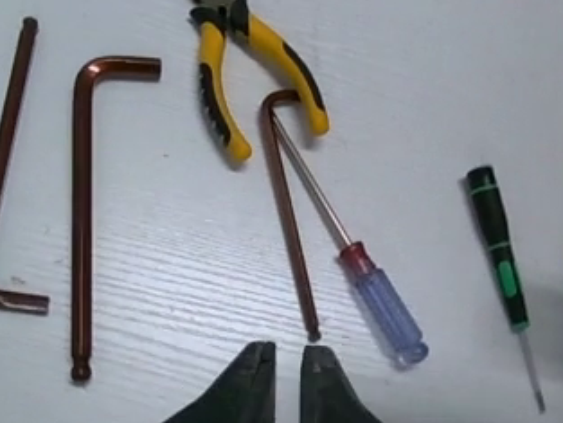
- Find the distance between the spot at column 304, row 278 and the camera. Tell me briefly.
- Somewhere near 384mm.
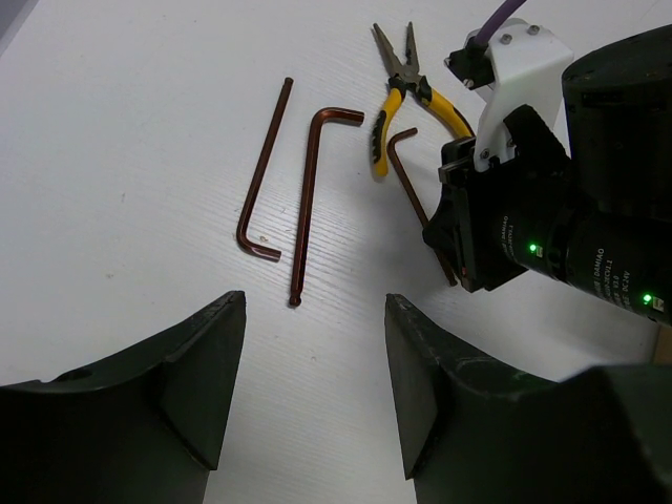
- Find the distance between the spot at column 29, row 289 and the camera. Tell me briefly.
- Somewhere near 304mm.
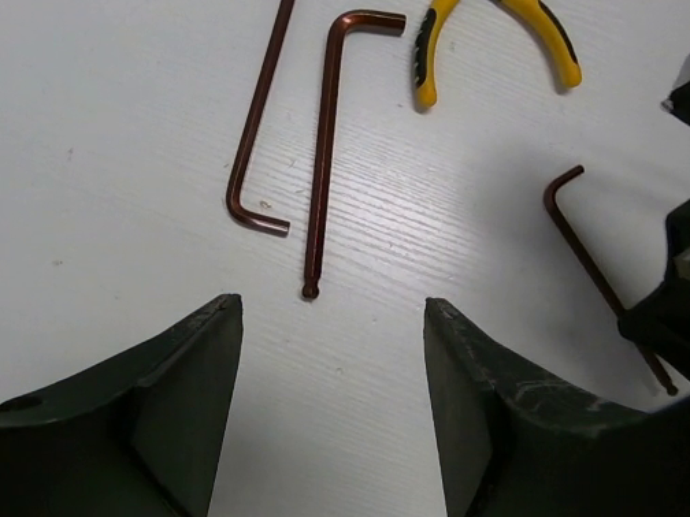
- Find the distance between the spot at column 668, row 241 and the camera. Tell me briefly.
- Somewhere near 225mm.
